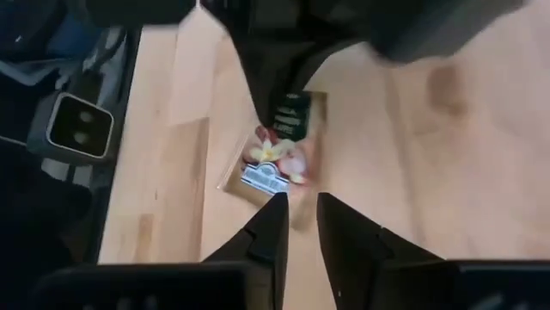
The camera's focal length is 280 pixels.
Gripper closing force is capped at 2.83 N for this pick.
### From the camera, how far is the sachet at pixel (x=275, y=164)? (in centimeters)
16.4 cm

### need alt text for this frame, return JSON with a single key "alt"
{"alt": "Wrist camera view of a dark gripper above a small printed packet on a light wooden surface"}

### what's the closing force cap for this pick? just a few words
2.83 N

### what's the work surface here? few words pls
light wooden tabletop

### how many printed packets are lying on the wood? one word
One

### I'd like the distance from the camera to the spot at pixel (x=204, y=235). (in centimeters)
17.9 cm

